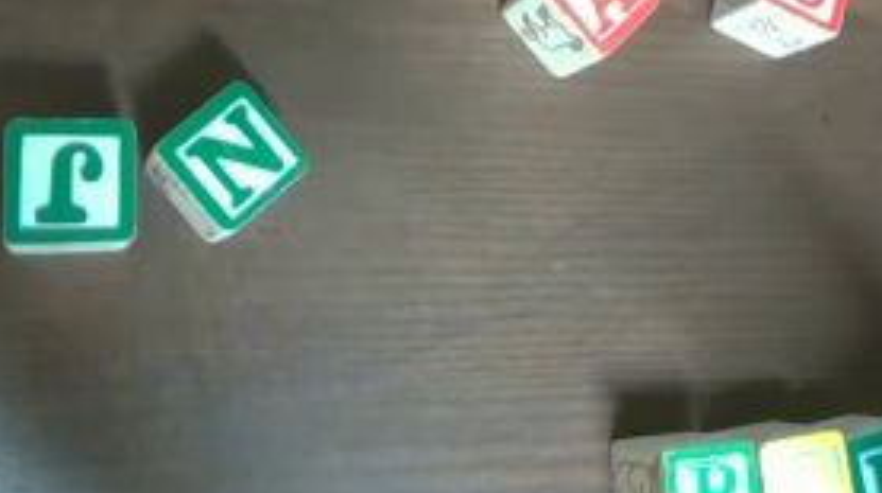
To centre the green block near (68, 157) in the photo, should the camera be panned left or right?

Left

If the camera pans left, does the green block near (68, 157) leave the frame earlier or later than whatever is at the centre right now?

Later

